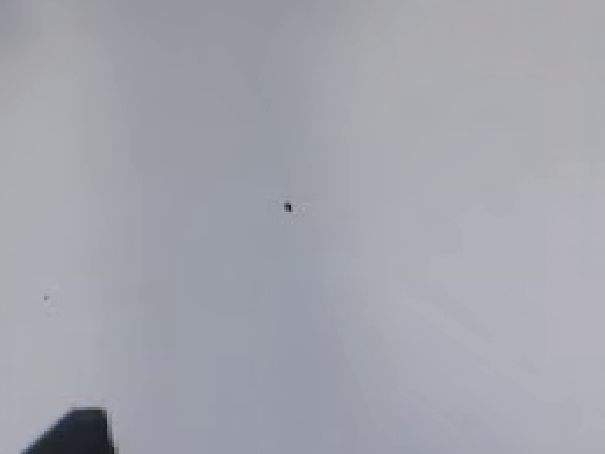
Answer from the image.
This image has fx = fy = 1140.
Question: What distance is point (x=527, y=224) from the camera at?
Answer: I'd estimate 10.3 inches.

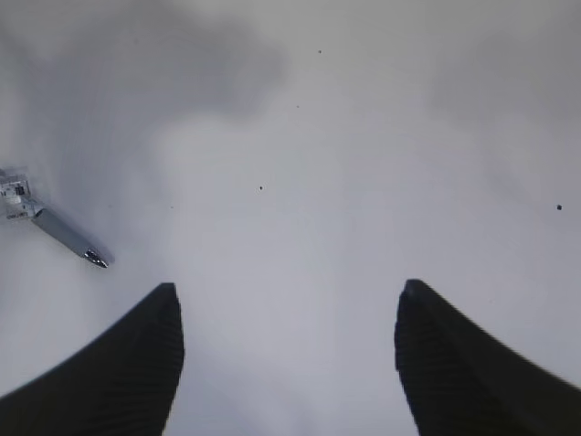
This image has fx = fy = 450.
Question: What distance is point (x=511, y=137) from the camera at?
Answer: I'd estimate 13.7 inches.

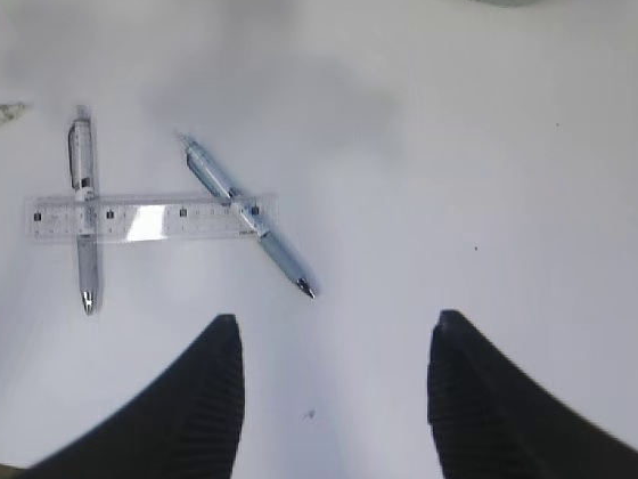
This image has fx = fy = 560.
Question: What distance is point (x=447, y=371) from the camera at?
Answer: I'd estimate 4.1 inches.

